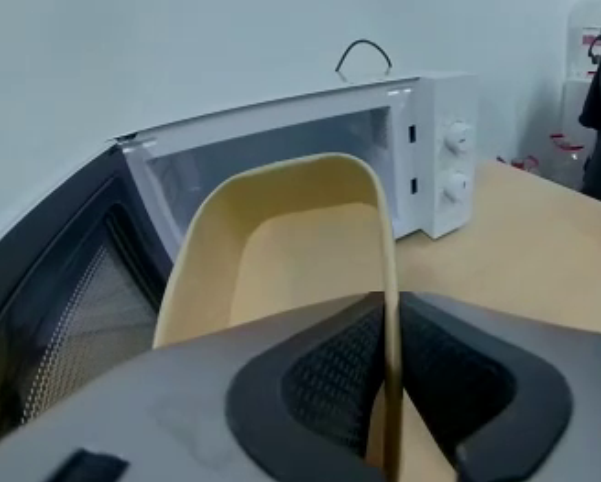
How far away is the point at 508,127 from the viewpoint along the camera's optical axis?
961 mm

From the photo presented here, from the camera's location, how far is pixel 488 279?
0.297 meters

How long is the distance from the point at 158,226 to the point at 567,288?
459mm

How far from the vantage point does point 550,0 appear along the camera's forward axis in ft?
2.029

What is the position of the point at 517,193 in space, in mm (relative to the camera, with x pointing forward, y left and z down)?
(411, -401, -69)

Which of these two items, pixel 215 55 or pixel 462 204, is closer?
pixel 462 204

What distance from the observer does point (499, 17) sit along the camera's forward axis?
2.163 ft

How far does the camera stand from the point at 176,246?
0.308 meters

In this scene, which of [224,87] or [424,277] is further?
[224,87]

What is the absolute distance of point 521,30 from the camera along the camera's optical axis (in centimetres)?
69.7

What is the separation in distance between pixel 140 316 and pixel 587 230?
1.881 ft

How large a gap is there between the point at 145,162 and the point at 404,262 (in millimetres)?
320

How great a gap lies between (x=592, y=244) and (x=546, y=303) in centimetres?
15.1

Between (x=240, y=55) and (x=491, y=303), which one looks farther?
(x=240, y=55)

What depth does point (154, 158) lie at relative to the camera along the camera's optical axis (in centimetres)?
26.3

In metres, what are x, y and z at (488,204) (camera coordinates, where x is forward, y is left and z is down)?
(0.408, -0.323, -0.049)

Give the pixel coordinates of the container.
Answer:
(277, 239)

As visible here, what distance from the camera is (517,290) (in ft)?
0.884
